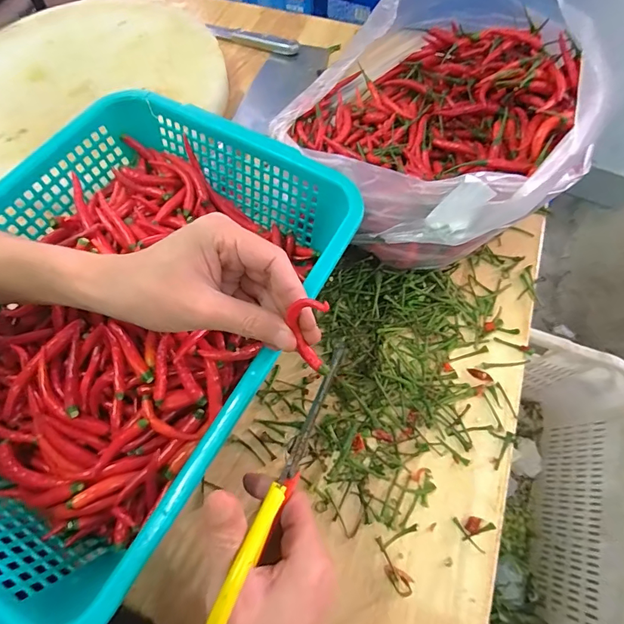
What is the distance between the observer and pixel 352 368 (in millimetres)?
406

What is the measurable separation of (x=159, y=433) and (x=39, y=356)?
0.126m

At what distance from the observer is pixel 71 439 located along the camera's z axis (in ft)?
1.066

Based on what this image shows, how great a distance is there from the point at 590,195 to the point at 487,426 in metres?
1.347

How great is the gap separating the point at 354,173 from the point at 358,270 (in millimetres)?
111

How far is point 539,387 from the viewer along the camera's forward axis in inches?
42.98

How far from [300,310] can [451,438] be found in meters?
0.224

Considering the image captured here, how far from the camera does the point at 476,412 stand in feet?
1.308

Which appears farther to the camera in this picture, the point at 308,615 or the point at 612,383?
the point at 612,383

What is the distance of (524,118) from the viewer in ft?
1.477

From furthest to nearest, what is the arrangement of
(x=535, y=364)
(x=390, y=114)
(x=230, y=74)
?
(x=535, y=364) → (x=230, y=74) → (x=390, y=114)

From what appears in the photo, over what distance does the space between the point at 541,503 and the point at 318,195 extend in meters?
1.016

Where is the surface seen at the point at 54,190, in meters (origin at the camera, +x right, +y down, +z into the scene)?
(-0.256, -0.122, 0.393)

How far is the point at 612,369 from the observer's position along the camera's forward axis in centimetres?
89.9

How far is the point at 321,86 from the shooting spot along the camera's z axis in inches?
18.29

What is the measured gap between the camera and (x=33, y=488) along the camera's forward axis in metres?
0.318

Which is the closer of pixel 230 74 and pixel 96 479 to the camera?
pixel 96 479

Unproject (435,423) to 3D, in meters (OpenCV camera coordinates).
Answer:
(0.111, 0.100, 0.393)

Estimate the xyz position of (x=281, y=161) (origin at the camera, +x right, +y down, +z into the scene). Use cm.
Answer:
(-2.9, -14.1, 37.6)

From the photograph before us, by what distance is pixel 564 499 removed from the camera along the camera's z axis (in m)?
0.985

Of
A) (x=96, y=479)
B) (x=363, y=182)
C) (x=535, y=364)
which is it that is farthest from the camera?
(x=535, y=364)

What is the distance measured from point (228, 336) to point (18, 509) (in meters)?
0.208

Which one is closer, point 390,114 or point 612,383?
point 390,114
